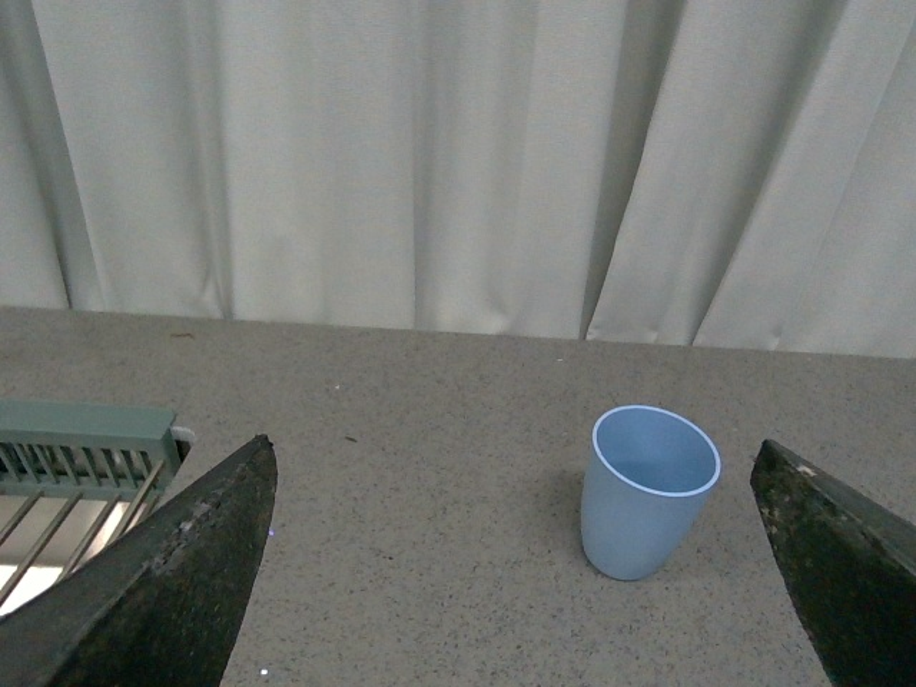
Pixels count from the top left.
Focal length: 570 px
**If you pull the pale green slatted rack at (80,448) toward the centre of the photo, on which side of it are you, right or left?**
right

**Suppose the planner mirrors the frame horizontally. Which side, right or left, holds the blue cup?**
left

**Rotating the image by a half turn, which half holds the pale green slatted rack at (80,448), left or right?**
right

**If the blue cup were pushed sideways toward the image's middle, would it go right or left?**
left

